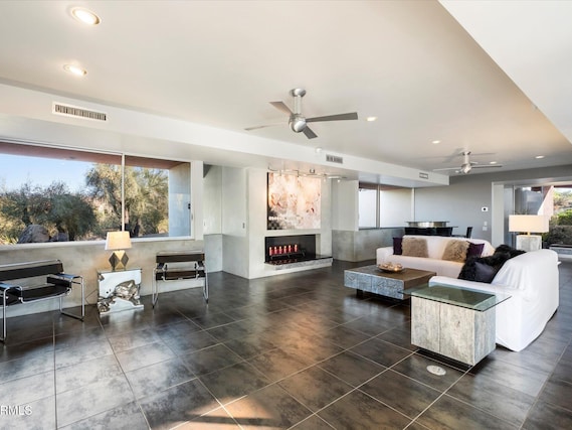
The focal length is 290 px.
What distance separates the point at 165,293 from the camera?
531cm

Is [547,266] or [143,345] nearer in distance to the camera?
[143,345]

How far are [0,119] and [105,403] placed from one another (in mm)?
3313

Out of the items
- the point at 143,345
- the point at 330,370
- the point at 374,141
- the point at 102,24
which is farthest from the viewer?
the point at 374,141

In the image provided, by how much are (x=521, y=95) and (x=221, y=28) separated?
3.44 m

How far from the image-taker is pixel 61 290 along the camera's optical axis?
3852 millimetres

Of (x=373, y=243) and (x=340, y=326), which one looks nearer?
(x=340, y=326)

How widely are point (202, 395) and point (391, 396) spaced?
4.85 feet

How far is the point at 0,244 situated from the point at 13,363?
2.21 meters

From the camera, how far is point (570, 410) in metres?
2.14

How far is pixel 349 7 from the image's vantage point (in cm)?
199

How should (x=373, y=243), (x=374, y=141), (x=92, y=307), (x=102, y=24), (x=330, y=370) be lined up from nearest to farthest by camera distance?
(x=102, y=24), (x=330, y=370), (x=92, y=307), (x=374, y=141), (x=373, y=243)

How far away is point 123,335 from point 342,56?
3.81 metres

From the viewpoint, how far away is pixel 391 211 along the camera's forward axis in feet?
35.9

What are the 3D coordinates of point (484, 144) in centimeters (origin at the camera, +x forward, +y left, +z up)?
(573, -383, 136)

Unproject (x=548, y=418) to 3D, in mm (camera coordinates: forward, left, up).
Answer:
(2059, -1818, -1409)

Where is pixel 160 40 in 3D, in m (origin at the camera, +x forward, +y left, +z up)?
(2.36, 1.02, 1.41)

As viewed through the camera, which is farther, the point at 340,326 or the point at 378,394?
the point at 340,326

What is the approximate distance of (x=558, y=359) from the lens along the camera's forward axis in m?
2.90

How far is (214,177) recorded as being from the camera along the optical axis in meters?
7.47

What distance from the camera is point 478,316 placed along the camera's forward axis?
271 cm

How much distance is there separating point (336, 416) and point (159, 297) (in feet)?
12.9

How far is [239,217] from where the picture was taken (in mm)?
6714
